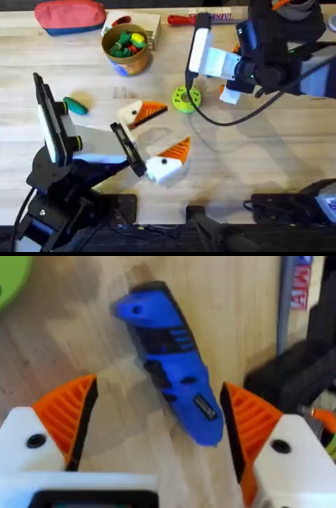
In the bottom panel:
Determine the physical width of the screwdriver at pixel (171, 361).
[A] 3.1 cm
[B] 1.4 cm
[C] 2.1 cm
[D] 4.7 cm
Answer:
[D]
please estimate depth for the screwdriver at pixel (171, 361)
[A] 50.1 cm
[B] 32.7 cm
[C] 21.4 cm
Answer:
[C]
